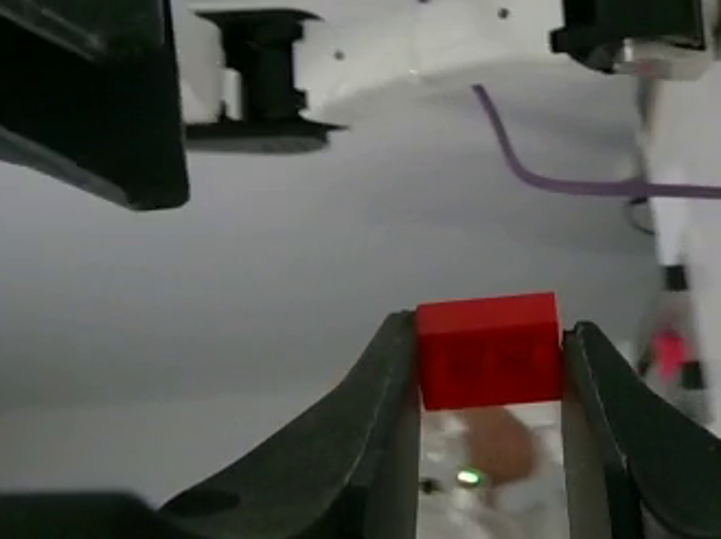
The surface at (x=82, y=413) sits 237.2 cm from the camera.
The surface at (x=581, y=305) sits 180.7 cm from the camera.
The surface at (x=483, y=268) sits 165.9 cm from the camera.
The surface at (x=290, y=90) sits 57.6 cm from the camera.
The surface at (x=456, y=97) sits 120.0 cm from the camera.
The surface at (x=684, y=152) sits 84.5 cm from the camera.
